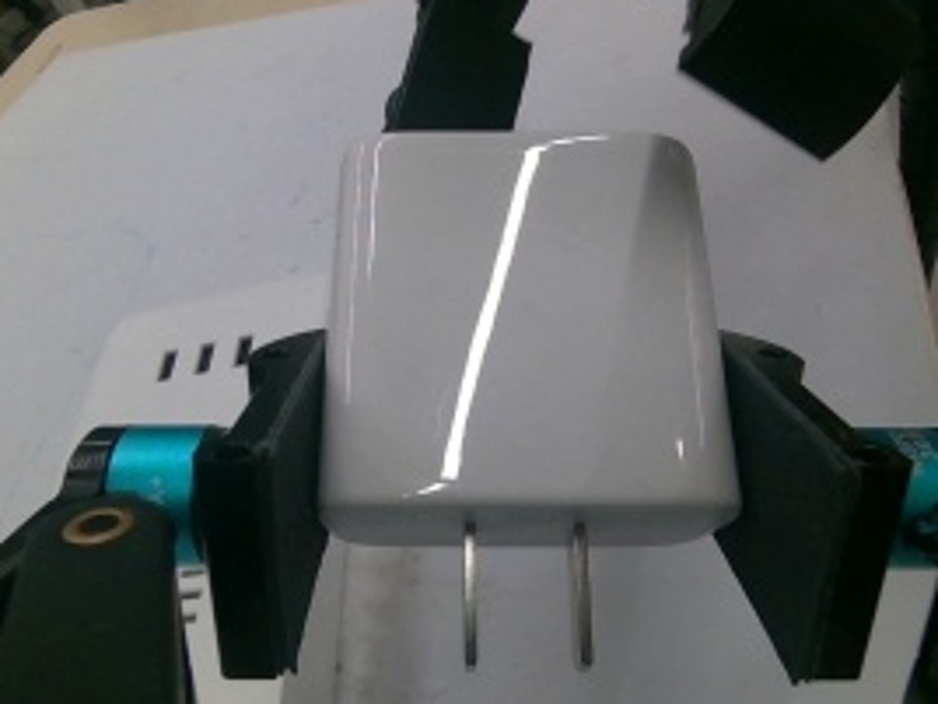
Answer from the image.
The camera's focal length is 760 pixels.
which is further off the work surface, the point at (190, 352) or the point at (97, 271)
The point at (190, 352)

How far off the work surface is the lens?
Approximately 0.194m

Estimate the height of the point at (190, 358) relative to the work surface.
Approximately 0.030m

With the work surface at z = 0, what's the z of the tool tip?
Approximately 0.102m

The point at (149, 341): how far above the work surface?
Approximately 0.030m

